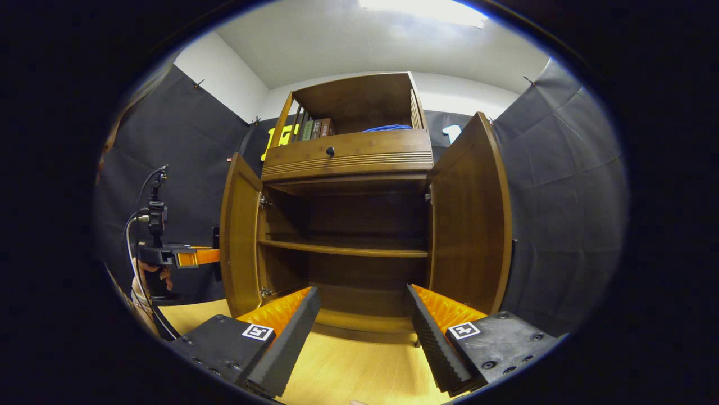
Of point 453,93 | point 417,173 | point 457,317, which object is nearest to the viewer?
point 457,317

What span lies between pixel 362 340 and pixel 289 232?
0.574 metres

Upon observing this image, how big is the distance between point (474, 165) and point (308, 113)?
96.9cm

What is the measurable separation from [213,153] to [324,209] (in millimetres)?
826

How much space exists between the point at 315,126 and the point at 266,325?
944 millimetres

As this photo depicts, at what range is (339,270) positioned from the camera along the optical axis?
33.83 inches

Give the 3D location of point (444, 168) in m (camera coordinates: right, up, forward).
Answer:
(0.162, 0.085, 0.317)

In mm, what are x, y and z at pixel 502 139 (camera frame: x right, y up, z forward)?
(973, 527, 865)

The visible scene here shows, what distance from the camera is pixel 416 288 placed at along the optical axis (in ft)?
0.446

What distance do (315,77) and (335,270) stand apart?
7.343ft

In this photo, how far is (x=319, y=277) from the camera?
86.8 centimetres

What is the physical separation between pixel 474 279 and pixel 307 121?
3.279 ft

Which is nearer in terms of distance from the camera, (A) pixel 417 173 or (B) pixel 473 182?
(B) pixel 473 182

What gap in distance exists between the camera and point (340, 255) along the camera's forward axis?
2.868 ft

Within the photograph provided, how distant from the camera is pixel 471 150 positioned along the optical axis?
20.0cm

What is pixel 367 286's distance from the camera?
0.814m

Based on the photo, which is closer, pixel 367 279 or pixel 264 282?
pixel 264 282

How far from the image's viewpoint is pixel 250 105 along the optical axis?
138.2cm

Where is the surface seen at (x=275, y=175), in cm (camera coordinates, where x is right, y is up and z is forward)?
(-28.5, 12.0, 54.6)

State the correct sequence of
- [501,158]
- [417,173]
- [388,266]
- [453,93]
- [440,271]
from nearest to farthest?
[501,158], [440,271], [417,173], [388,266], [453,93]

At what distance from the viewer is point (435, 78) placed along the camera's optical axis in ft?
3.916

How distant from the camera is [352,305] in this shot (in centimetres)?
64.1

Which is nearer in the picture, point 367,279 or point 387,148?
point 387,148
